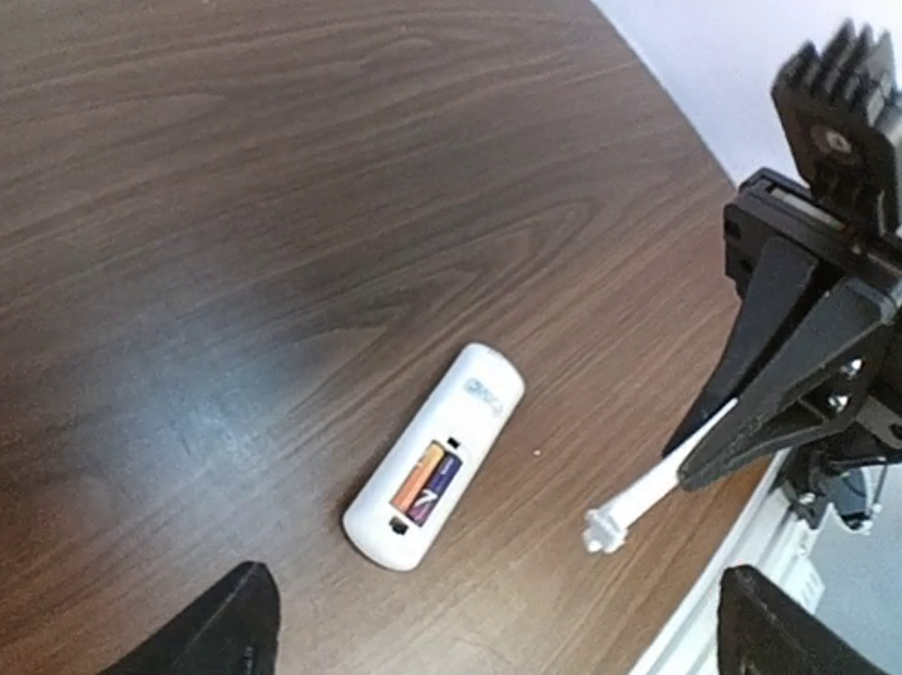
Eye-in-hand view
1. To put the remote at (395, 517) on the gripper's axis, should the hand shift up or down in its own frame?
down
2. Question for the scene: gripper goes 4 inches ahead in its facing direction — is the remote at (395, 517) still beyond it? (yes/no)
yes
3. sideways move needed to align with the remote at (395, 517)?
left: 5.1 centimeters
